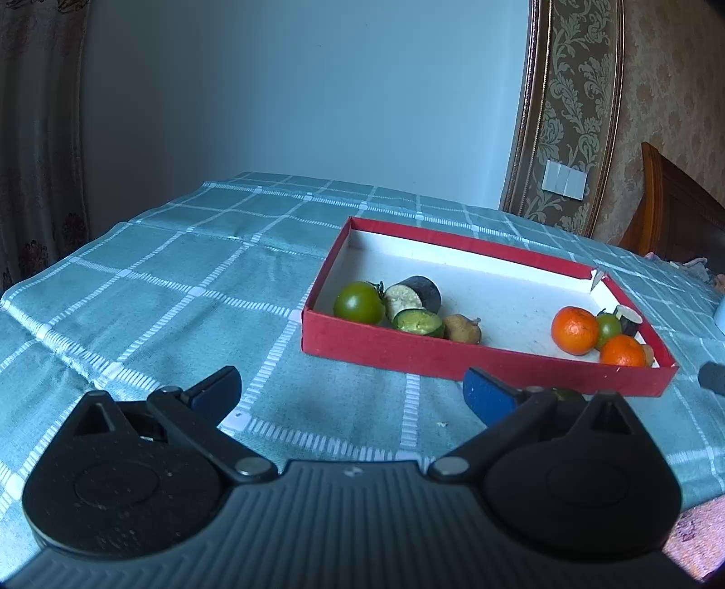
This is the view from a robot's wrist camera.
1. Distance between point x=587, y=364 and point x=468, y=386 please
A. 113 mm
B. 167 mm
C. 247 mm
A
2. What's the depth of point x=318, y=29 in this frame?
A. 648 mm
B. 187 mm
C. 283 mm
D. 428 mm
A
3. Which has the larger depth value, point x=587, y=364 or point x=360, y=567?
A. point x=360, y=567
B. point x=587, y=364
B
4. Please compare point x=120, y=372 and point x=453, y=123 and say which is nearer to the camera.
A. point x=120, y=372
B. point x=453, y=123
A
